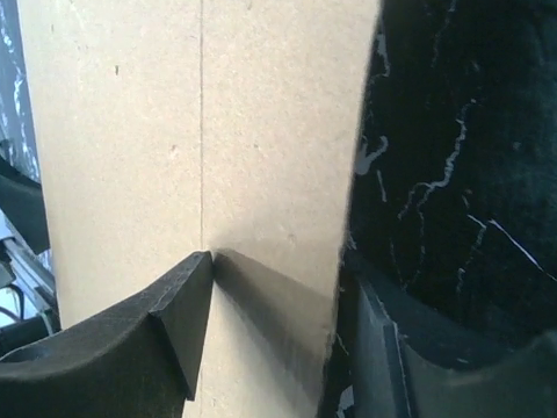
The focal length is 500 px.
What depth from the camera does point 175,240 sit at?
17.6 centimetres

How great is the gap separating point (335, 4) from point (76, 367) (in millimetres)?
80

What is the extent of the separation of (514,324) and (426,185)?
0.049m

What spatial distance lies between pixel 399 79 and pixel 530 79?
0.043 m

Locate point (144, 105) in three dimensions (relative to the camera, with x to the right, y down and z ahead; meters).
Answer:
(-0.045, -0.035, 0.170)

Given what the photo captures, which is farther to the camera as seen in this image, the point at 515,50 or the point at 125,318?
the point at 515,50

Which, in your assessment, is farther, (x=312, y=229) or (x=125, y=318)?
(x=312, y=229)

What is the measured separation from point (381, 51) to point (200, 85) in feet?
0.201

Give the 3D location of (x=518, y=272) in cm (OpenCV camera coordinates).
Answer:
(6.9, 1.8, 14.1)

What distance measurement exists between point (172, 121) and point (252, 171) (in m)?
0.040

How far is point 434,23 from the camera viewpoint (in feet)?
0.475

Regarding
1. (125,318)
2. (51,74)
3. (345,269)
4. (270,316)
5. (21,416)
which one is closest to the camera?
(21,416)

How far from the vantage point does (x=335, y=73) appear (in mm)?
105

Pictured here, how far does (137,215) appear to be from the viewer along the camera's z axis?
19.6cm

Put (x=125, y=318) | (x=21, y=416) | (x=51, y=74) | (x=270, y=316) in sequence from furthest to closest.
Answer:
(x=51, y=74) > (x=270, y=316) > (x=125, y=318) > (x=21, y=416)

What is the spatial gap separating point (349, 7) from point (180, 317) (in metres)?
0.072

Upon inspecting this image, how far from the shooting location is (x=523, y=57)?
127 millimetres

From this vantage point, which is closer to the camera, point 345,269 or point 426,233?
point 345,269

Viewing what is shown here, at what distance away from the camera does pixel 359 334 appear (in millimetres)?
109

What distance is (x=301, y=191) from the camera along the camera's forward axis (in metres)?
0.122

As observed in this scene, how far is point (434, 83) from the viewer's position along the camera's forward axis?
15.0 centimetres

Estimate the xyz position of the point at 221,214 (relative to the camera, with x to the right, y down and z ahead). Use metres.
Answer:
(-0.017, 0.002, 0.151)

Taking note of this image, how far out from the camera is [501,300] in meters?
0.147
